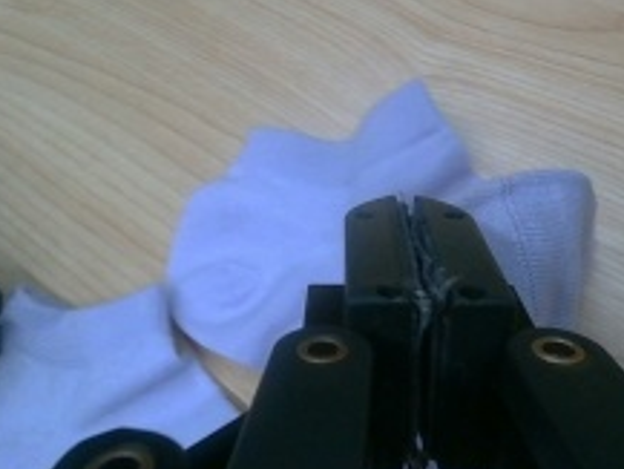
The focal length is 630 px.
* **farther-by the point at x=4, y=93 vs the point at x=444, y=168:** 86 mm
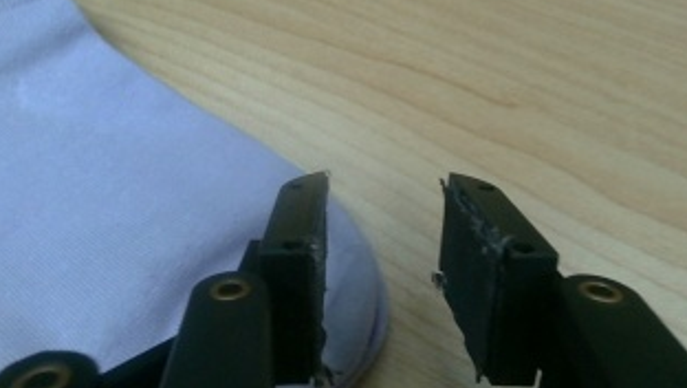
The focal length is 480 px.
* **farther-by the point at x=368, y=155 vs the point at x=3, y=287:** 44 mm
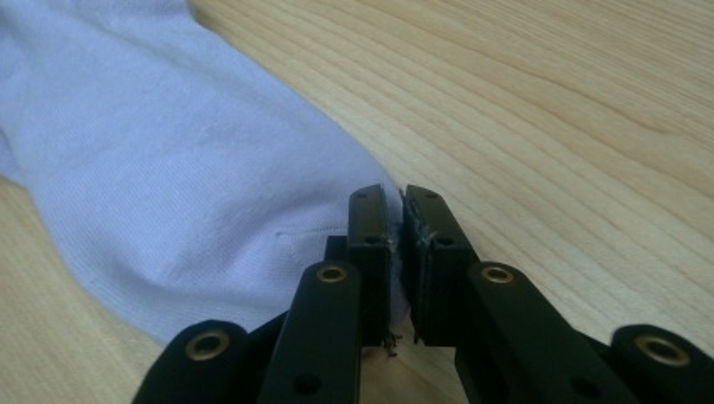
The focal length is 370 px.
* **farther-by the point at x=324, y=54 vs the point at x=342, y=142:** 46 mm
